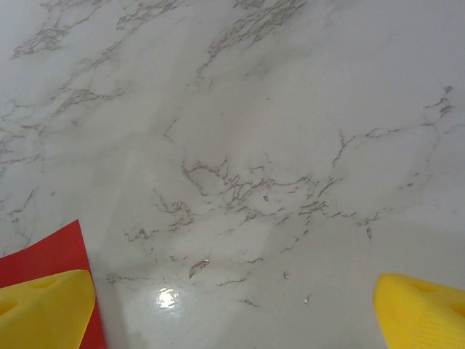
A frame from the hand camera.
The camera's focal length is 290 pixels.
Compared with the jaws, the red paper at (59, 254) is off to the left.
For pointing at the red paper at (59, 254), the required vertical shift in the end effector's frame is down.
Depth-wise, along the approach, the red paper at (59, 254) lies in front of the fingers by 0.083 meters.
